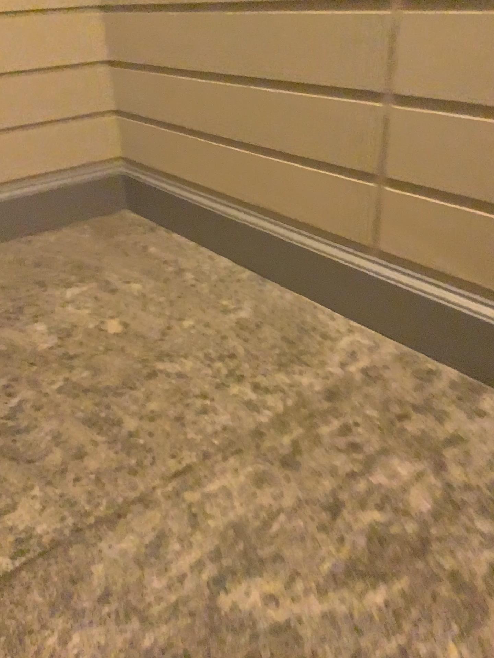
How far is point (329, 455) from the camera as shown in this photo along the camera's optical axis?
1763 millimetres

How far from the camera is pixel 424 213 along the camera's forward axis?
205 cm

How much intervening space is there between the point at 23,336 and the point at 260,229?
1239 mm

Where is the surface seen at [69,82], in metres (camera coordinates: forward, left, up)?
(3.44, 1.10, 1.50)

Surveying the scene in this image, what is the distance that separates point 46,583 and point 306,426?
914 mm

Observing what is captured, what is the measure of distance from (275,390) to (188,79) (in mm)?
1784

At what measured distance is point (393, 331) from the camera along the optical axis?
7.56 ft

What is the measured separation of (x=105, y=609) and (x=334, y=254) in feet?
5.46

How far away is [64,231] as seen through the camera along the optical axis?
3.56 metres

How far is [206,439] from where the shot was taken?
72.8 inches

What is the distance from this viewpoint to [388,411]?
6.34 feet

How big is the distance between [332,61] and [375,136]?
0.34m

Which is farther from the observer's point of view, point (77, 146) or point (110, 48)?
point (77, 146)

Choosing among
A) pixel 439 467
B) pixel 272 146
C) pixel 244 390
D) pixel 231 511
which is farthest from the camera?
pixel 272 146

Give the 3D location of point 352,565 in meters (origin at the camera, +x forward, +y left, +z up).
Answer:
(1.42, -0.27, -0.63)

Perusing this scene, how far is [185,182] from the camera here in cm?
325

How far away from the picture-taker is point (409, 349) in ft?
7.40

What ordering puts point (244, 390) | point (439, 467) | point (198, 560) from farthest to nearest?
point (244, 390)
point (439, 467)
point (198, 560)

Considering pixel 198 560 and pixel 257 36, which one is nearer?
pixel 198 560

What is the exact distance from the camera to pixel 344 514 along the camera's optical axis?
5.12ft

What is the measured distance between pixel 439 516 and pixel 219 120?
7.01 feet

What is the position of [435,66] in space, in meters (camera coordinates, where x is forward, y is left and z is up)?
(1.81, -0.62, 0.84)

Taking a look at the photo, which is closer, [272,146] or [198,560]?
[198,560]
